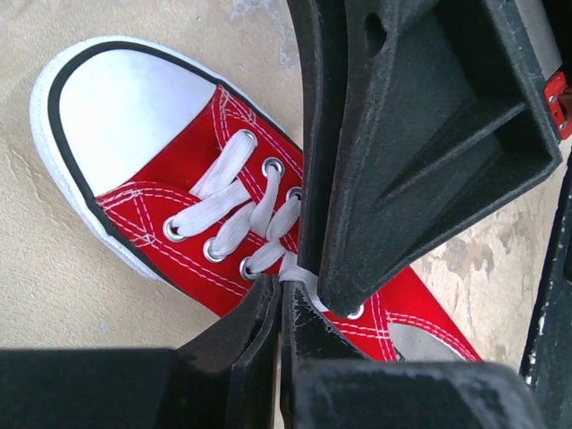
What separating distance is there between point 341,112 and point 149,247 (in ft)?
0.27

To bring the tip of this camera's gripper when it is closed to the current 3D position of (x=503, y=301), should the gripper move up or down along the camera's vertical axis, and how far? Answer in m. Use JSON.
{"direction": "down", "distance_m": 0.036}

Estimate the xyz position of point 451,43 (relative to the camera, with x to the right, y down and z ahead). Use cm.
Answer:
(4.3, -4.4, 9.7)

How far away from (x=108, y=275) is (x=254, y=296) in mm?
88

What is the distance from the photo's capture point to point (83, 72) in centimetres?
13.5

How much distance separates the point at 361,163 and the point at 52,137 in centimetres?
10.3

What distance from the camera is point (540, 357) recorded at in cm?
26.8

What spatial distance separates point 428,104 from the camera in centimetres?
10.3

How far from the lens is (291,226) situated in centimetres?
16.1

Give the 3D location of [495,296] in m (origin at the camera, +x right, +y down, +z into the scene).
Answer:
(0.148, 0.058, 0.263)

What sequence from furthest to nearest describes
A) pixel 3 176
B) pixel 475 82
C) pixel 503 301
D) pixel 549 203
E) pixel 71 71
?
pixel 549 203 > pixel 503 301 > pixel 3 176 > pixel 71 71 > pixel 475 82

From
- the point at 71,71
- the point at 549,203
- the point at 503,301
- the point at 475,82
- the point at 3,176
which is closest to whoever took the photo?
the point at 475,82

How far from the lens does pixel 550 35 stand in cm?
9.5

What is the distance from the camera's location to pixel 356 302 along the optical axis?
118 mm

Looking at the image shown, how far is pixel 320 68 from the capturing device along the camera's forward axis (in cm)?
11.4

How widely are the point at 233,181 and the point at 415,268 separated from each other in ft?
0.46

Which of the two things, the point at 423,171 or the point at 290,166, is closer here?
the point at 423,171

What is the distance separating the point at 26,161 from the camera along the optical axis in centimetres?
16.4

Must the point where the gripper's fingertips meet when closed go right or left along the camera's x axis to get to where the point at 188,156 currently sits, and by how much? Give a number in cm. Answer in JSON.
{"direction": "left", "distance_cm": 3.6}

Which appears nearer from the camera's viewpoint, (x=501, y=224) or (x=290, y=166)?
(x=290, y=166)

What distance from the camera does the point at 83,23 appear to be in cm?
18.1

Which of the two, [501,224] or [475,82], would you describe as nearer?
[475,82]

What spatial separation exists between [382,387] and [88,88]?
0.465 ft

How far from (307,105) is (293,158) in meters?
0.04

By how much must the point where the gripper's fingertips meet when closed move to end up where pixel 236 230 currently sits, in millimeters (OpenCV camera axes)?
(-18, -20, 2)

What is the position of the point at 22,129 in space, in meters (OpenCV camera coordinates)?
(-0.110, -0.036, 0.165)

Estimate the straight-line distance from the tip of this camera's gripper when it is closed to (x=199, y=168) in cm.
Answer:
5.5
